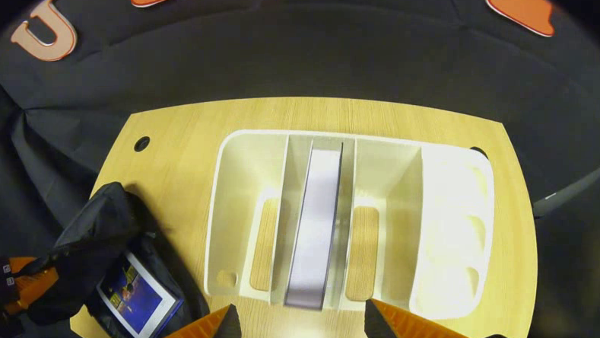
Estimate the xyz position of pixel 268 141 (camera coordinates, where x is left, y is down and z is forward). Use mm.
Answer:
(39, -41, 309)

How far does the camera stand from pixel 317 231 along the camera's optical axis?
187mm

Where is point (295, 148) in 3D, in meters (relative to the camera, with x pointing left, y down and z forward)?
(0.006, -0.030, 0.311)

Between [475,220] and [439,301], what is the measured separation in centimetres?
11.7

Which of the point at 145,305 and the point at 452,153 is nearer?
the point at 452,153

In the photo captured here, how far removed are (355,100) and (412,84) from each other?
0.503ft

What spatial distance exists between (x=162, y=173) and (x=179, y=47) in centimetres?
33.1

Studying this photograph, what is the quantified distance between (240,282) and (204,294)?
0.080 metres

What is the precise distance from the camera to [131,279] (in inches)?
13.67

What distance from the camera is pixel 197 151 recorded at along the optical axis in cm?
53.9

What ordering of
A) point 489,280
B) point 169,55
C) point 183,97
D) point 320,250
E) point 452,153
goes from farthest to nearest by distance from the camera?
point 183,97
point 169,55
point 489,280
point 452,153
point 320,250

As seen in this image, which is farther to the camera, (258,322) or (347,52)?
(347,52)

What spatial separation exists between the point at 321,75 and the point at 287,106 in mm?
138

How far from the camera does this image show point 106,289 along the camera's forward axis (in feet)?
1.111

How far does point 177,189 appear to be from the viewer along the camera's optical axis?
491mm

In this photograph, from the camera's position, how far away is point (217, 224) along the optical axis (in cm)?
29.3

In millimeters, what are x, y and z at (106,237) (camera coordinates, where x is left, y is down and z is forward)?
(357, 125, 333)

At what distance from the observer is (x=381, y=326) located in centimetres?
10.1

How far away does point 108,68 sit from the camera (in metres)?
0.391

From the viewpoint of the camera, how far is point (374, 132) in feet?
1.653

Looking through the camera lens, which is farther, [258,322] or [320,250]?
[258,322]

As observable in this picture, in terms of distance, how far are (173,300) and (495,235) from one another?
0.626m

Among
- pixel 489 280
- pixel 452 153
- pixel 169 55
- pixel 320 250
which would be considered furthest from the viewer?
pixel 169 55
